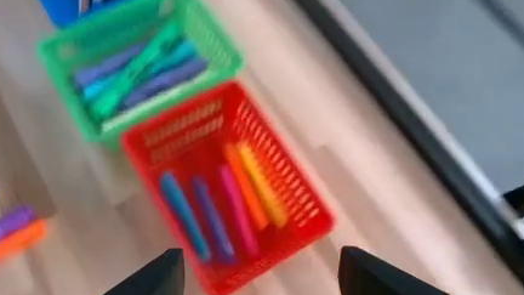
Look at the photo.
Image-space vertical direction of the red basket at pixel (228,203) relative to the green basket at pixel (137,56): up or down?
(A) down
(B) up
(A) down

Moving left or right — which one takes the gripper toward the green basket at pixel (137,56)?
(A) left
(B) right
(A) left

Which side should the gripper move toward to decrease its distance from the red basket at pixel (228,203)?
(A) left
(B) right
(A) left

